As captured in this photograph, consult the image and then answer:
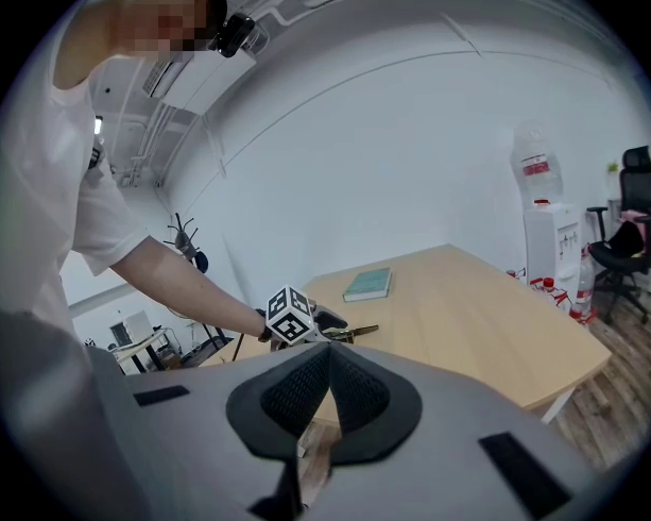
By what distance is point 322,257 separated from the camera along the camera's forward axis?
126.5 centimetres

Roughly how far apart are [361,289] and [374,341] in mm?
271

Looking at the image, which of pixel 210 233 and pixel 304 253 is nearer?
pixel 304 253

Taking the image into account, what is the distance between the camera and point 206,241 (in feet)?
6.183

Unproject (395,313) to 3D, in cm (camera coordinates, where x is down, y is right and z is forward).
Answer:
(15.3, 20.3, 42.8)

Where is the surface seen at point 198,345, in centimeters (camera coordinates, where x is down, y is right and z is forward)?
(155.2, -236.5, 231.4)

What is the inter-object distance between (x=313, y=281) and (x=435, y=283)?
838mm

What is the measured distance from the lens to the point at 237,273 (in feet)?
5.757

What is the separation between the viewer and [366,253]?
1.120 metres

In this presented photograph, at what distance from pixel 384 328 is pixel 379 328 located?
0.56 inches

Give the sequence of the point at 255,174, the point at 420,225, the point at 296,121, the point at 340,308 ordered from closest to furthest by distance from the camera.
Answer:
1. the point at 340,308
2. the point at 420,225
3. the point at 296,121
4. the point at 255,174

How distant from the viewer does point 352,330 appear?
0.392m

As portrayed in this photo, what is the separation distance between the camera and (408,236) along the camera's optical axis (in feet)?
3.226

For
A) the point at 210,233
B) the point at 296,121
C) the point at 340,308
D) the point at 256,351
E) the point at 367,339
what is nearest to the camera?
the point at 367,339

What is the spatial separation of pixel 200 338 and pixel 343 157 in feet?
11.577

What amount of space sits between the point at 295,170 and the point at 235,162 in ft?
2.616

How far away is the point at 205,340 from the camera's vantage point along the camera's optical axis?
7.598 feet

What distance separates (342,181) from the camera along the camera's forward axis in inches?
41.73

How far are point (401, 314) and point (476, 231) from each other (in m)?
0.917

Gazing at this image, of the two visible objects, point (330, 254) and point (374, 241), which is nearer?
point (374, 241)

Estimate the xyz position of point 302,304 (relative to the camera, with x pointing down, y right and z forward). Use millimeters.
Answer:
(85, -45, 301)

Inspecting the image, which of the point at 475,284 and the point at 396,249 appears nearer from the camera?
the point at 475,284

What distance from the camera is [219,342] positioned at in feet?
6.909
